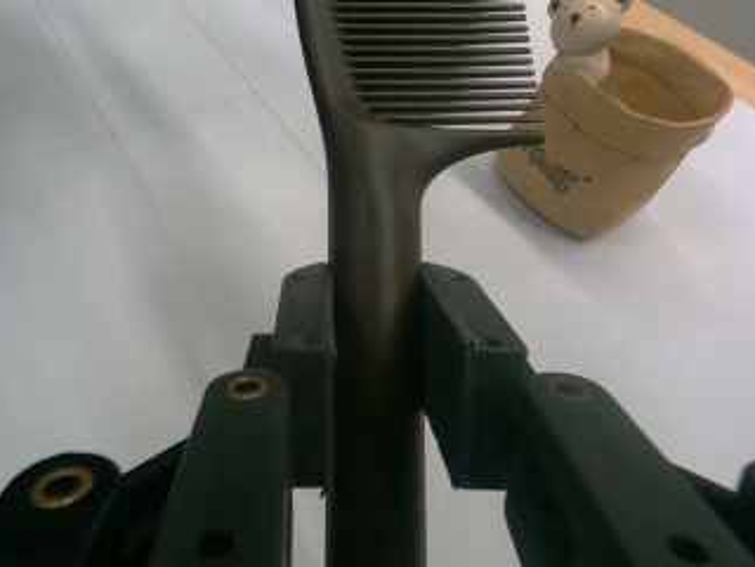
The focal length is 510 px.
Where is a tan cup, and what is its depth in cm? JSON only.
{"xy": [624, 124], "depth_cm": 21.8}
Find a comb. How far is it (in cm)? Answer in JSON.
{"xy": [421, 64], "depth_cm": 8.9}
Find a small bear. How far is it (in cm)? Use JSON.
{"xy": [591, 34], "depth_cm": 21.4}
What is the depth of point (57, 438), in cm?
19.8
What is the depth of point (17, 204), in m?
0.263
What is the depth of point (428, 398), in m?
0.083
